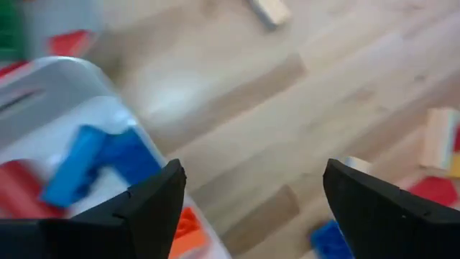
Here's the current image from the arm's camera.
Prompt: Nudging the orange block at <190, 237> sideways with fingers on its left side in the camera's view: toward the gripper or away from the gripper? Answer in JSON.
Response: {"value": "toward the gripper"}

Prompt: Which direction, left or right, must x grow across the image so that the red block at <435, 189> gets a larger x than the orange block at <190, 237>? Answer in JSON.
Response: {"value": "right"}

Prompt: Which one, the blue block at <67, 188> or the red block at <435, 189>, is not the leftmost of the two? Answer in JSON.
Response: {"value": "the red block"}

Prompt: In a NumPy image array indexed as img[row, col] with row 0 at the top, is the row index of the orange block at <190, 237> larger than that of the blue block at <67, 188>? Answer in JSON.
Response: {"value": "yes"}

